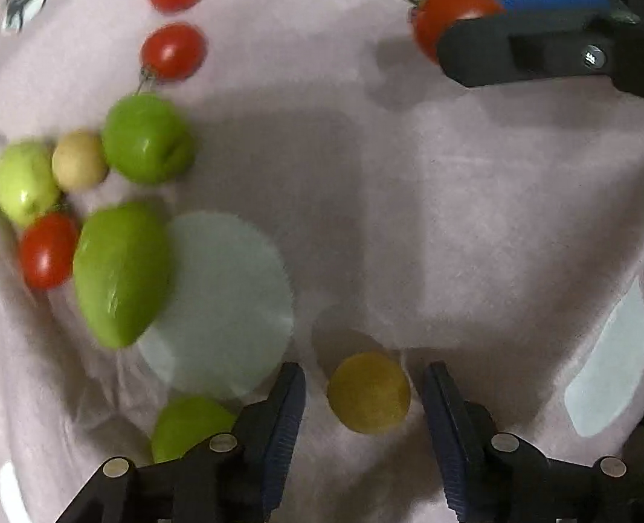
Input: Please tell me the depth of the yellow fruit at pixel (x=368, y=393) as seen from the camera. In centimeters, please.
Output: ~10.1 cm
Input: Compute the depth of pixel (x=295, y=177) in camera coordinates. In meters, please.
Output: ~0.136 m
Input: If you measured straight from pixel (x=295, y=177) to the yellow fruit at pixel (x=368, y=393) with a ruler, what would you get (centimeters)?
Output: ~8.0 cm
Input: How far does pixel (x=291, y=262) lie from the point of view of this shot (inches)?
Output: ~5.2 in
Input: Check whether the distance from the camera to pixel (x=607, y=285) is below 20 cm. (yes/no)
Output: yes
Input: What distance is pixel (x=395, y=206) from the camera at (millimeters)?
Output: ~131 mm
